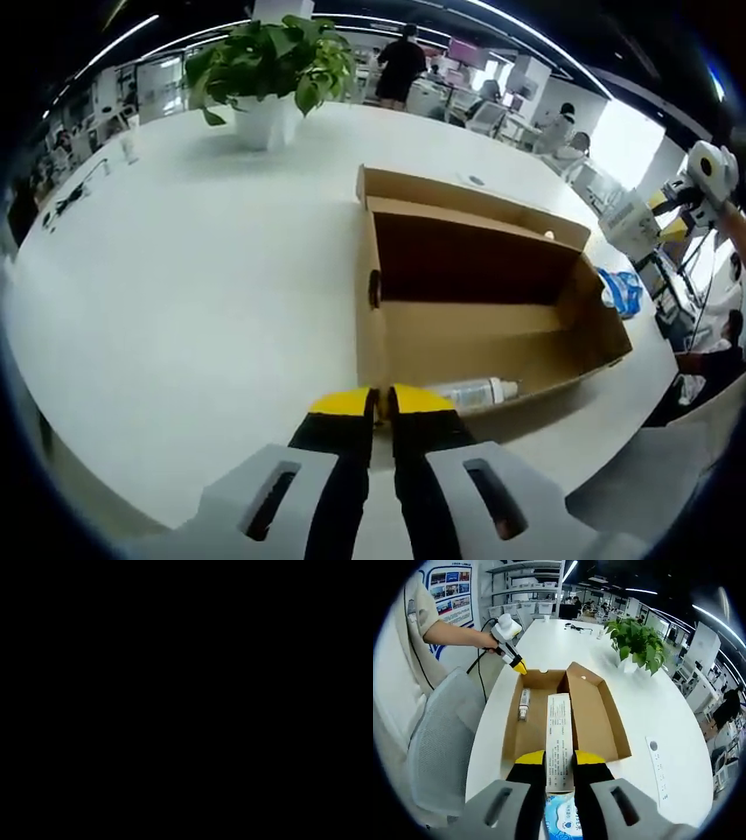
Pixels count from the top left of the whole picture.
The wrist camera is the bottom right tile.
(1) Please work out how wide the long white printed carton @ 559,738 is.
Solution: 27 millimeters
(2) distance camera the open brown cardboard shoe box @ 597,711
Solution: 373 millimeters
